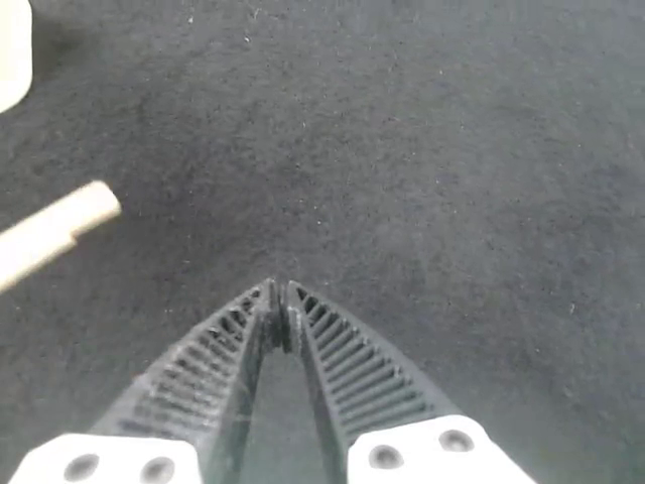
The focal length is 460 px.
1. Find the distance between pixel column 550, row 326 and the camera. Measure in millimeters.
approximately 167 millimeters
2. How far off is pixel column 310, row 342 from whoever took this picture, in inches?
approximately 4.2 inches
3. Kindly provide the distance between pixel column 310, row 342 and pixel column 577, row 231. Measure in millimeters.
approximately 128 millimeters
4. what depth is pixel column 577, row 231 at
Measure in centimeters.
approximately 17.9 centimeters
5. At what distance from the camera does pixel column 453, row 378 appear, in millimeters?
approximately 162 millimeters
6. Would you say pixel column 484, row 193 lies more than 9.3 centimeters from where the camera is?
yes
